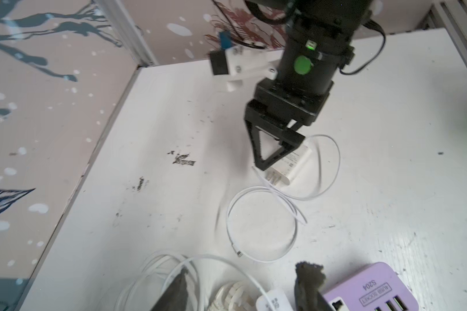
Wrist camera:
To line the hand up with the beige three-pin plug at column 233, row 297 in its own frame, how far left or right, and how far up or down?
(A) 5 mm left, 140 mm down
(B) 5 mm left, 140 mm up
A
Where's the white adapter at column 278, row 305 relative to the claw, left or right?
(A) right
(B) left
A
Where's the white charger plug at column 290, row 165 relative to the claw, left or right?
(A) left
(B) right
B
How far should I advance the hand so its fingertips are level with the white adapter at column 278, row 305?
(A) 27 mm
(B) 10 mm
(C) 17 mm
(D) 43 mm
D
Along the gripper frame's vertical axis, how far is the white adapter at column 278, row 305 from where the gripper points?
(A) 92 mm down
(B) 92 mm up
A
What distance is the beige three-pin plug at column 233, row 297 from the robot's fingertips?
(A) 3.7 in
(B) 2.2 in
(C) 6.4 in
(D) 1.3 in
C
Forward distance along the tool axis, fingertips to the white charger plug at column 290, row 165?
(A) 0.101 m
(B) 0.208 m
B
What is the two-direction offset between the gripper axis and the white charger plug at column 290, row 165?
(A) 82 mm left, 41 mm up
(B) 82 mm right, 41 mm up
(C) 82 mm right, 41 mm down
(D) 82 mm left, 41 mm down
C
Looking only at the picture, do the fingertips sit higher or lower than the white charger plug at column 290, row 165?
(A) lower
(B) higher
A
